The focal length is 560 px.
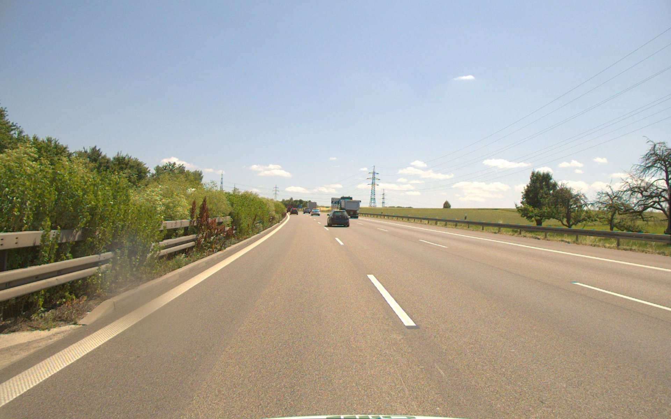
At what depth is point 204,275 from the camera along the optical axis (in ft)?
42.3

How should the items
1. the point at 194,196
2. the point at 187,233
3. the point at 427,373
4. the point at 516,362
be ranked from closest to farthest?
the point at 427,373 → the point at 516,362 → the point at 187,233 → the point at 194,196

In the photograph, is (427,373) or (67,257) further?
(67,257)

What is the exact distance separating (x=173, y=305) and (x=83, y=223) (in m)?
1.84

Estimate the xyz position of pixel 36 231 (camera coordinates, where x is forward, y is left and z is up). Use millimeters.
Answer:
(7521, 4055, -326)

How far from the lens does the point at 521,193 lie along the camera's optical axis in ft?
258

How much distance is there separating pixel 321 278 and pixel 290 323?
5.03 metres

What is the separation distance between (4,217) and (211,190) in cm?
1671

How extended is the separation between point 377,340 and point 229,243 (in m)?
15.3

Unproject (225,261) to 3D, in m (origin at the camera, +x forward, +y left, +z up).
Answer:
(16.51, 3.37, -1.54)

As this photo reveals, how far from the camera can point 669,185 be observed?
162 ft

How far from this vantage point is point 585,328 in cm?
730

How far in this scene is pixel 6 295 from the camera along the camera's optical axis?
21.0 feet

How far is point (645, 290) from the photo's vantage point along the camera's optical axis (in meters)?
10.9

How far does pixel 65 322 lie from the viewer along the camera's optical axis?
737 cm

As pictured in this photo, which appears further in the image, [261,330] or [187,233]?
[187,233]

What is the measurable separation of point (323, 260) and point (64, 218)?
9.36 metres

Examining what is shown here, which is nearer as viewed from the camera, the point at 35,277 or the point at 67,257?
the point at 35,277

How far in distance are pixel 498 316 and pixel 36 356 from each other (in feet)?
19.4

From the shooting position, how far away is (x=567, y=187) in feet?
227

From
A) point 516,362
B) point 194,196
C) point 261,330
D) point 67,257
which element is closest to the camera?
point 516,362

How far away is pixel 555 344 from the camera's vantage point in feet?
21.1

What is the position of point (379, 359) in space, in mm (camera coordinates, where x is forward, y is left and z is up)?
(5735, -390, -1482)
